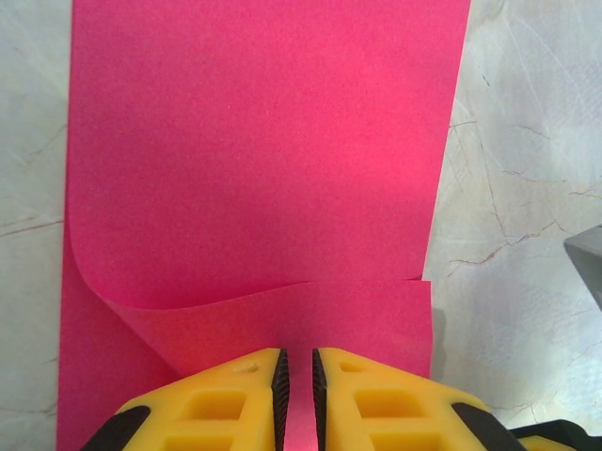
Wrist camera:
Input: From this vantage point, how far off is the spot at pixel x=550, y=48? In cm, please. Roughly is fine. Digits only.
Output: 14
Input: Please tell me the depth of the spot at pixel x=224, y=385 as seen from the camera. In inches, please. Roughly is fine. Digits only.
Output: 3
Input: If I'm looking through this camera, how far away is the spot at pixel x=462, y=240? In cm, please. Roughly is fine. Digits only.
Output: 13
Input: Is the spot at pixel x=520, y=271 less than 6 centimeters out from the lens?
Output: No.
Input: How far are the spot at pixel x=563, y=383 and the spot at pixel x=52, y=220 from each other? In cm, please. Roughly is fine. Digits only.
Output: 23
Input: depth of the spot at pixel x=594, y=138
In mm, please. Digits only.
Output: 164
